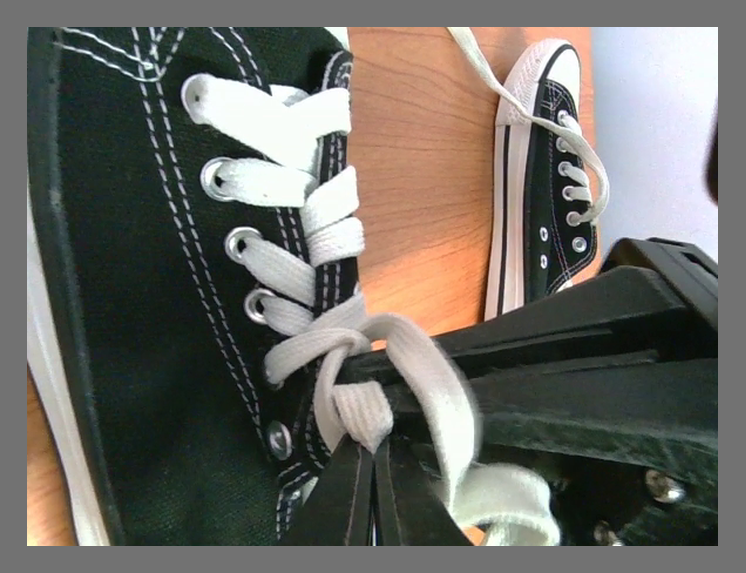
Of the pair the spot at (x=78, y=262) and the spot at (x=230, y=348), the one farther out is the spot at (x=230, y=348).
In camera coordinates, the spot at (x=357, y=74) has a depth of 19.5 cm.
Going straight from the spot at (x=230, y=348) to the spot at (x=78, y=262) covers 3.8 cm.
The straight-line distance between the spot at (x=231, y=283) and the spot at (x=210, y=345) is 1.5 cm.
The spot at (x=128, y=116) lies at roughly 9.0 cm from the camera.
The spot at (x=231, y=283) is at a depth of 10.8 cm.
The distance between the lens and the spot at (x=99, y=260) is 8.8 cm.
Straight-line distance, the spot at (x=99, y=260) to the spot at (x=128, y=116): 2.9 cm.
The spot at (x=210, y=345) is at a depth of 10.7 cm.
